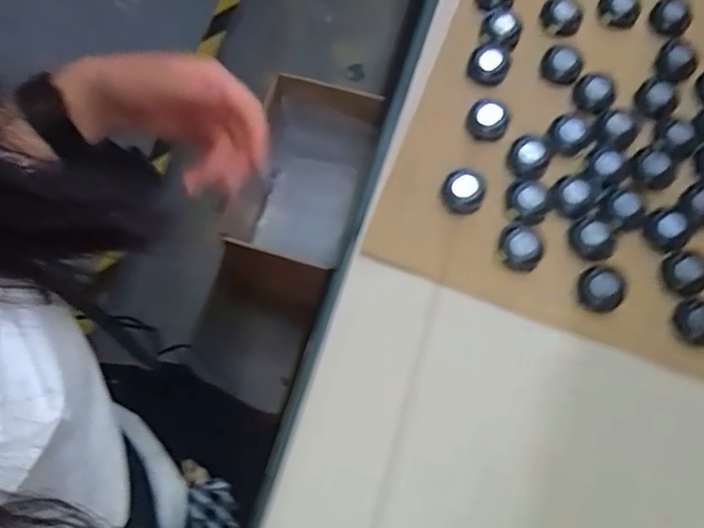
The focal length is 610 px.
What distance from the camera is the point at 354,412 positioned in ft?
1.41

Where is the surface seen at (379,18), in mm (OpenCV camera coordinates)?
(60, -533, 1321)

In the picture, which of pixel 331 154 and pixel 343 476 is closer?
pixel 343 476

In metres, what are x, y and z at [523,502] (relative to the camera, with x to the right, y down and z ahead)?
(0.112, 0.155, 0.399)

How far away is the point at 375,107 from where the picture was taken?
929 mm

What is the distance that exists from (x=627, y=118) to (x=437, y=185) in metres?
0.14

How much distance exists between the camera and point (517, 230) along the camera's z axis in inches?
15.53

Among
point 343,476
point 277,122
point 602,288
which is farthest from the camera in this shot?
point 277,122

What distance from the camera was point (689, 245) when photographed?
1.301 ft

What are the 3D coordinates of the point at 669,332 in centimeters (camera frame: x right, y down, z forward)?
(19.9, 4.3, 38.5)

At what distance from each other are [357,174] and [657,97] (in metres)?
0.61

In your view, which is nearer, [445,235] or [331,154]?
[445,235]

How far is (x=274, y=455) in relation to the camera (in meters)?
0.37

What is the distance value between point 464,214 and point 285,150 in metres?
0.66

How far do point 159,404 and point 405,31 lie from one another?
104.2cm

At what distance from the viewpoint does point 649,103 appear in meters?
0.43

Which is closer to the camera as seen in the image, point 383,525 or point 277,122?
point 383,525

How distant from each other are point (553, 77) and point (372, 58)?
3.121 ft

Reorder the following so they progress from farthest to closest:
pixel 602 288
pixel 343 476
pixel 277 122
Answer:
pixel 277 122, pixel 343 476, pixel 602 288

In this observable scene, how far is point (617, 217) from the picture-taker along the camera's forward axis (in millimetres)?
405

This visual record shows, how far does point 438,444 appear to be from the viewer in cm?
41.7

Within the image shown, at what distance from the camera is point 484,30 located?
1.475 feet

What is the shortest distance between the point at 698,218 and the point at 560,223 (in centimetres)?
9.2
